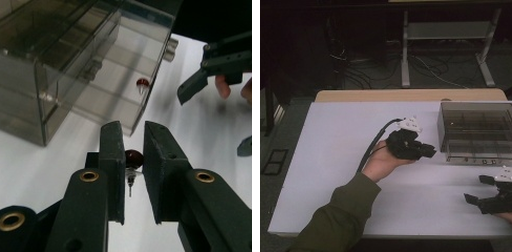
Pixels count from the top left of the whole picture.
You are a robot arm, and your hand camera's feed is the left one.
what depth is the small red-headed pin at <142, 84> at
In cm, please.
19.7 centimetres

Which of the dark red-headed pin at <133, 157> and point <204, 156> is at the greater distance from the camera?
point <204, 156>

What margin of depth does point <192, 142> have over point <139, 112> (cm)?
11.6 centimetres

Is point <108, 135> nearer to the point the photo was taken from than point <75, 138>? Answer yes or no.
yes

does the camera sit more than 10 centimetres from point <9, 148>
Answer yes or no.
yes

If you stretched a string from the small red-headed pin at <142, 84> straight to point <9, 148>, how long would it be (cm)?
14.1 centimetres

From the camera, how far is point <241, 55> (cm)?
23.8 centimetres

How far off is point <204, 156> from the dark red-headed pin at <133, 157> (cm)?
19.0 centimetres

